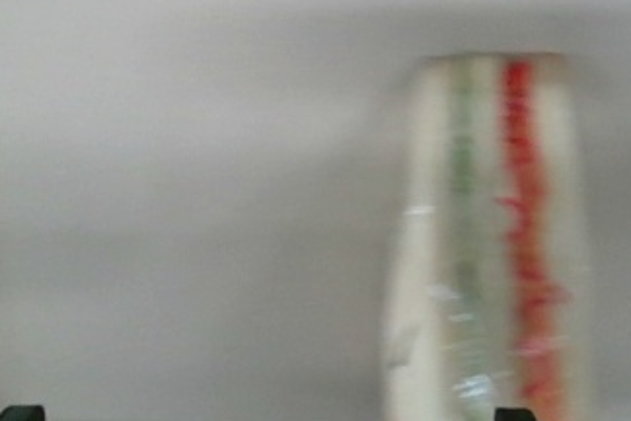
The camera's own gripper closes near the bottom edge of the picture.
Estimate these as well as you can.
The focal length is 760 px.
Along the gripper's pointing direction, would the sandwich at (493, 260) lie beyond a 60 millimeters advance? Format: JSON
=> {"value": true}
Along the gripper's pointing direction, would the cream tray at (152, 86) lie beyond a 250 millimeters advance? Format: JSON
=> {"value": false}
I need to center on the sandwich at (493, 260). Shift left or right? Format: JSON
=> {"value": "right"}
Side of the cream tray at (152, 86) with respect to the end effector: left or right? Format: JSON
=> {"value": "left"}
